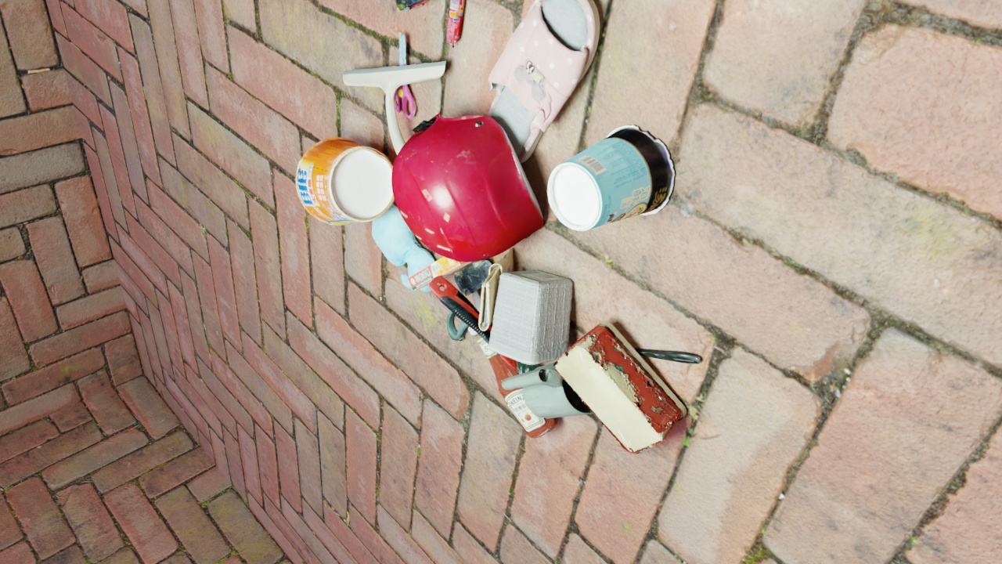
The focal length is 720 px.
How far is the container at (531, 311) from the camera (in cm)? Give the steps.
Edges: (531, 270), (531, 364)
Real span across the view: about 13.4 cm
Span in pixels = 364 - 270 = 94 px
Depth = focal length * real span / span in pixels = 720 * 13.4 / 94 = 102.6 cm
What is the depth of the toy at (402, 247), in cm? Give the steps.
Edges: (393, 205), (413, 289)
Real span across the view: about 15.2 cm
Span in pixels = sqrt((413 - 393)^2 + (289 - 205)^2) = 86 px
Depth = focal length * real span / span in pixels = 720 * 15.2 / 86 = 127.3 cm
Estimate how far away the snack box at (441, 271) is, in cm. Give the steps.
Edges: (412, 289), (467, 262)
Real span across the view: about 9.9 cm
Span in pixels = sqrt((467 - 412)^2 + (289 - 262)^2) = 61 px
Depth = focal length * real span / span in pixels = 720 * 9.9 / 61 = 116.9 cm
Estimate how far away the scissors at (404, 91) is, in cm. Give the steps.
Edges: (399, 33), (411, 118)
Real span across the view: about 13.2 cm
Span in pixels = sqrt((411 - 399)^2 + (118 - 33)^2) = 86 px
Depth = focal length * real span / span in pixels = 720 * 13.2 / 86 = 110.5 cm
